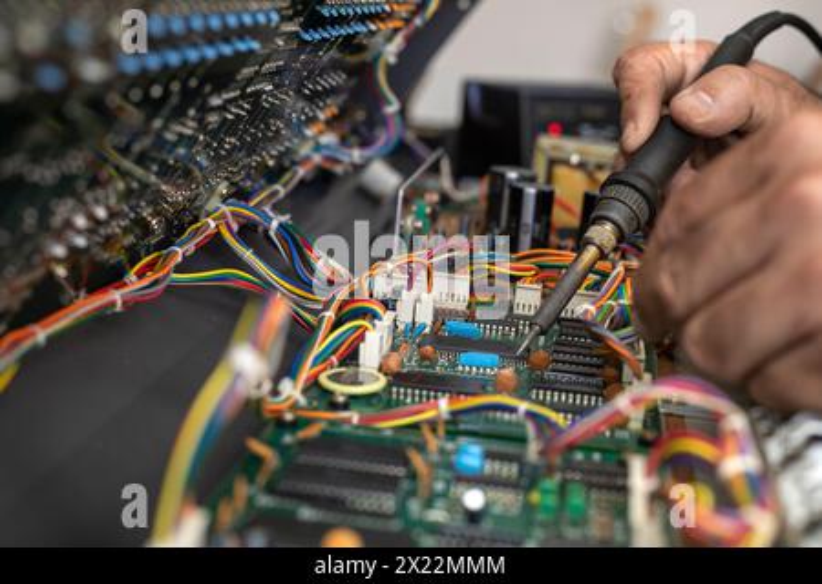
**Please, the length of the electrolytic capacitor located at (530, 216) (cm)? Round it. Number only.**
3

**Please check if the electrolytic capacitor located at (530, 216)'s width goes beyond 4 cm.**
no

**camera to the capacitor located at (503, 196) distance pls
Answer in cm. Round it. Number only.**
62

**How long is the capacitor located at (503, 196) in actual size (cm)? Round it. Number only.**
4

